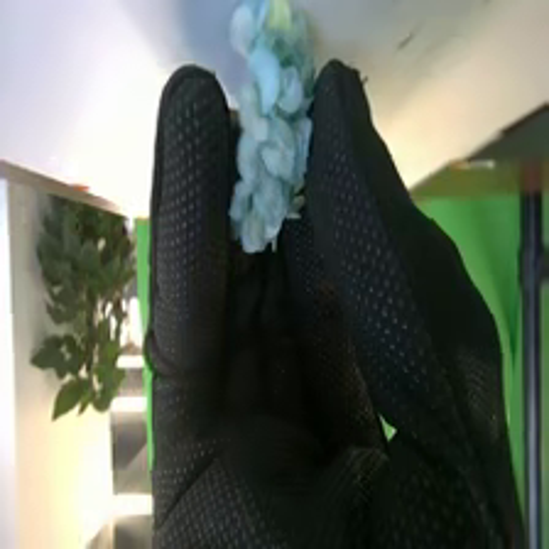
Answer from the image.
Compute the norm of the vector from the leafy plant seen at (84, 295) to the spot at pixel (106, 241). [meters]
approx. 0.35 meters

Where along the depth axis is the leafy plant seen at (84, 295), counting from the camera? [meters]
approx. 2.62 meters

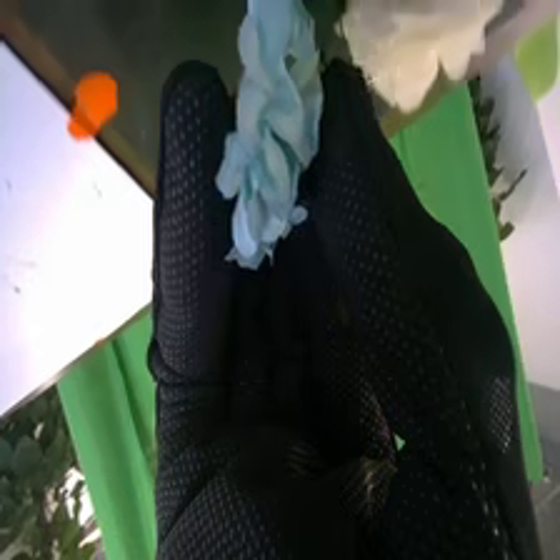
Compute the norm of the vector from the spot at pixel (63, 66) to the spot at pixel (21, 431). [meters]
approx. 3.31 meters

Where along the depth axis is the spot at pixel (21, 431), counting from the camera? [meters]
approx. 2.43 meters

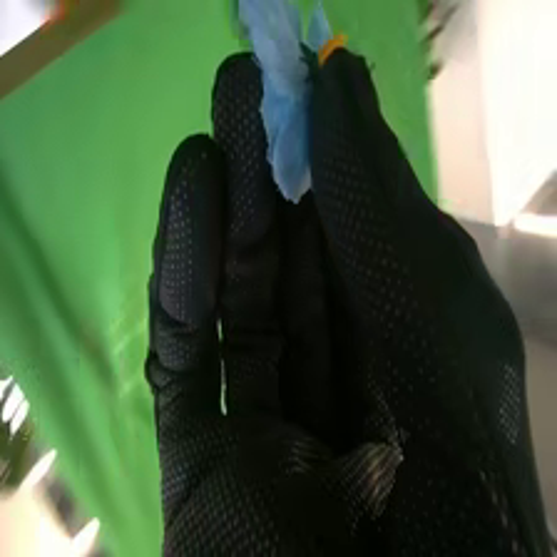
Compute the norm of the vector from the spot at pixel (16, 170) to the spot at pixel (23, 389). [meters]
approx. 0.48 meters

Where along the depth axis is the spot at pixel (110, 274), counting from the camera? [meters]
approx. 1.12 meters

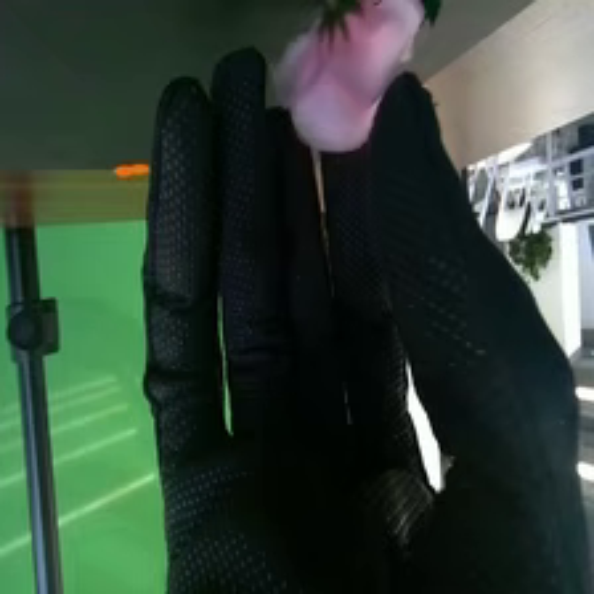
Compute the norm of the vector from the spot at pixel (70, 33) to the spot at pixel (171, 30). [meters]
approx. 0.03 meters

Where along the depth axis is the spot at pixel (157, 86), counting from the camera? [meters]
approx. 0.14 meters

